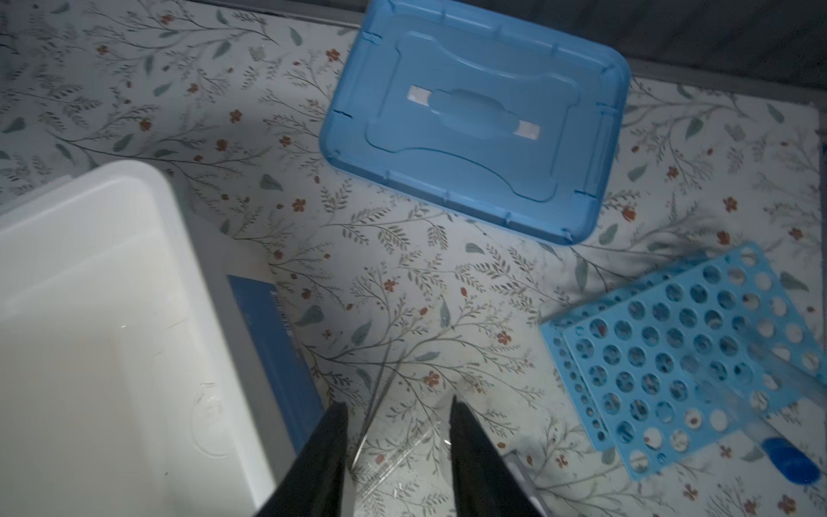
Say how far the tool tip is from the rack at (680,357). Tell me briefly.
305 mm in a straight line.
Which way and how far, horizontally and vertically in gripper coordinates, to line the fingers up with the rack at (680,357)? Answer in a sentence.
Move 255 mm right and 108 mm down.
